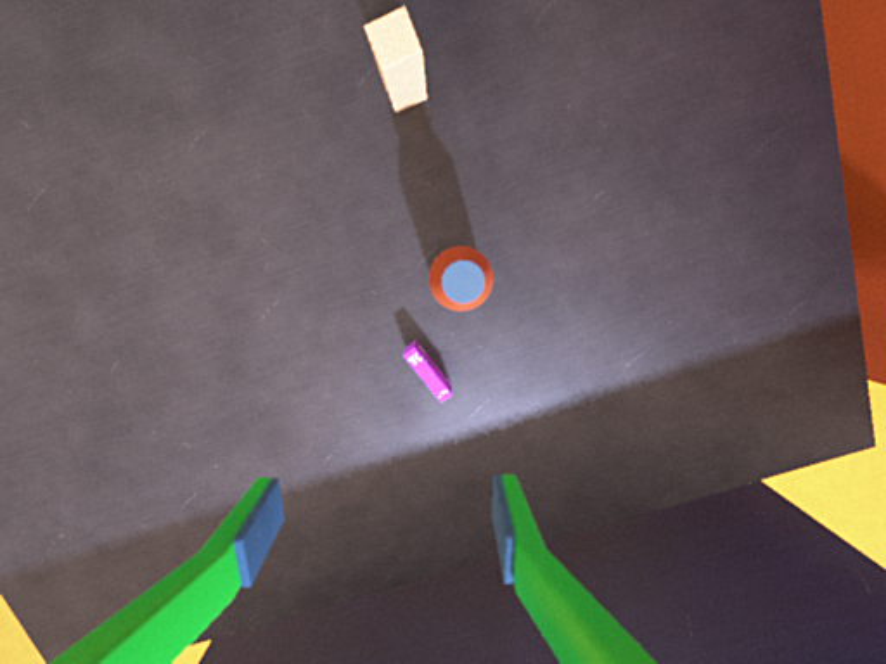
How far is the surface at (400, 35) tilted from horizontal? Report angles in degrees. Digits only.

0

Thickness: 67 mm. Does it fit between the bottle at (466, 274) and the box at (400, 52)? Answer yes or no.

yes

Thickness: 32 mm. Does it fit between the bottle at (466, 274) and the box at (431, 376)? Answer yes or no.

yes

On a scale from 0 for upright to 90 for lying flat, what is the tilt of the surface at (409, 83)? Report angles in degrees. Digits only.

0

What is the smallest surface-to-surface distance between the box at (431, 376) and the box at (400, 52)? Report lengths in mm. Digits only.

215

